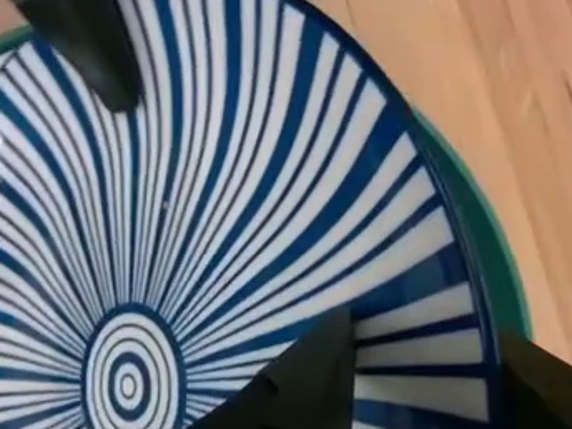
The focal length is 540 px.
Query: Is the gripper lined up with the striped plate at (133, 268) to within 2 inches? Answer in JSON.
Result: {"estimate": false}
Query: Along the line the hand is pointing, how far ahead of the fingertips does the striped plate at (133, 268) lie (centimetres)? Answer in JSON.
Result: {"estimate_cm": 3.4}
